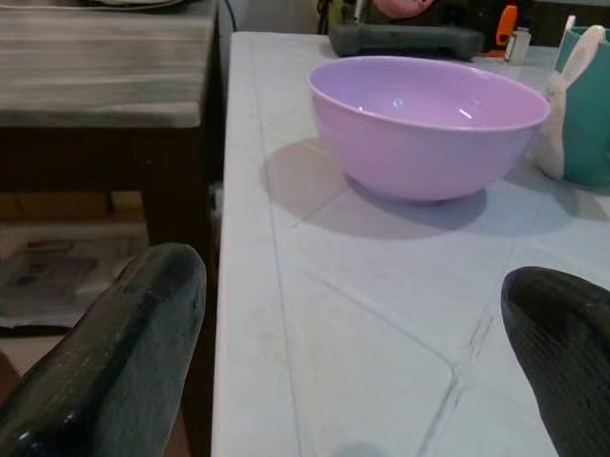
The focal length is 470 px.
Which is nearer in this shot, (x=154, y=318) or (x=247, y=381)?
(x=154, y=318)

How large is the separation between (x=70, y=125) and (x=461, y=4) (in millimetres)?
549

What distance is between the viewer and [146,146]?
16.47 inches

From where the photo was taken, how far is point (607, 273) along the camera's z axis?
0.238 m

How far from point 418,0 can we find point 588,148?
0.431m

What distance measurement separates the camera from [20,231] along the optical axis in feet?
3.128

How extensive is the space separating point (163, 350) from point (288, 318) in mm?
127

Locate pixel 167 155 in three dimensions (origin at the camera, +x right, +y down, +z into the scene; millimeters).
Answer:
(-124, -66, 429)

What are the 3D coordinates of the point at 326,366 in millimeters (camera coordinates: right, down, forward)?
(9, 54, 179)

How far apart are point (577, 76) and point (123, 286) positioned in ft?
1.038

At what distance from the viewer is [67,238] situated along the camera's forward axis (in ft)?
3.162

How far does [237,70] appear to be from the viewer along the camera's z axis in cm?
51.9

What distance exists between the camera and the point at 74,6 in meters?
0.707

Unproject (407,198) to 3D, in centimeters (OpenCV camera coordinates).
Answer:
(6.2, -1.8, 27.5)

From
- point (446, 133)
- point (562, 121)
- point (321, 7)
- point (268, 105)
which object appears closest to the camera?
point (446, 133)

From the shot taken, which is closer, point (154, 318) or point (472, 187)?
point (154, 318)

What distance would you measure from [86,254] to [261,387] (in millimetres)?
864

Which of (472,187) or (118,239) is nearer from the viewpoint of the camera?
(472,187)

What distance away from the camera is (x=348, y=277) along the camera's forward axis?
0.225 m

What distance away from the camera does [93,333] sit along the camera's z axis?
0.066 meters

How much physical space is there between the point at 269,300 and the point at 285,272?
21mm

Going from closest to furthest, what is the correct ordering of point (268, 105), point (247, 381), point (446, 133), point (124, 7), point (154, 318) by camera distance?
point (154, 318), point (247, 381), point (446, 133), point (268, 105), point (124, 7)

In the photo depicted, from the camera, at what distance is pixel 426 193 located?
0.262 m
